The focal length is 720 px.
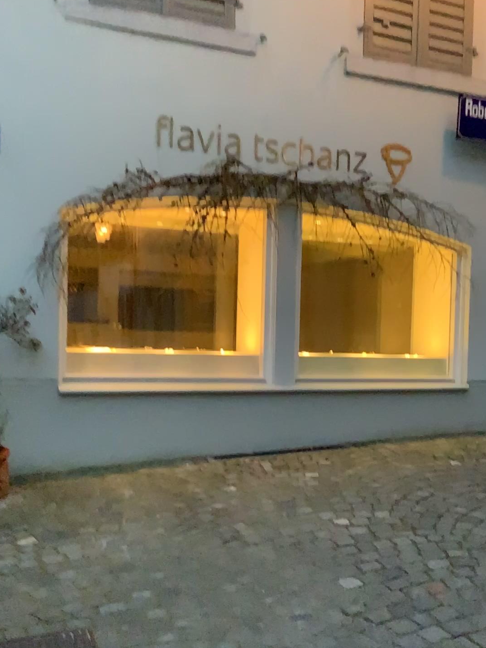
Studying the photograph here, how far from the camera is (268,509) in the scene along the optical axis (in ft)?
12.5

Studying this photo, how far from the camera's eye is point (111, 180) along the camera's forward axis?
4.82m

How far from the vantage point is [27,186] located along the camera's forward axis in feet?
15.2

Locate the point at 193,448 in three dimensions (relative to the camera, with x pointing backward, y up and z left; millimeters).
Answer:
(-4883, -846, 335)

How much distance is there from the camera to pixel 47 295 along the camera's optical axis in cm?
471

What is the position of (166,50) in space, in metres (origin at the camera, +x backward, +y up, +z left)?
(-4.97, 1.84, 0.52)

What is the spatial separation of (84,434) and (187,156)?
78.5 inches

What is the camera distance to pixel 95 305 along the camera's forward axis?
16.3 ft

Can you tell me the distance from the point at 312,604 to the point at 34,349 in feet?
8.86

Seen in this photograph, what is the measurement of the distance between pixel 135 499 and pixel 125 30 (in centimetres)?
304

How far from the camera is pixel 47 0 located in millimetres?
4661

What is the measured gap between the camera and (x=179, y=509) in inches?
150

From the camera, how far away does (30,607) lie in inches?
106

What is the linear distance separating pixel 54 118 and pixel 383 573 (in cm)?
342

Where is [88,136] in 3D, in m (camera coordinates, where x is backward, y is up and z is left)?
(-4.77, 1.22, 1.00)

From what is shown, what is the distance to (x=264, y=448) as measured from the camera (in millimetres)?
4954
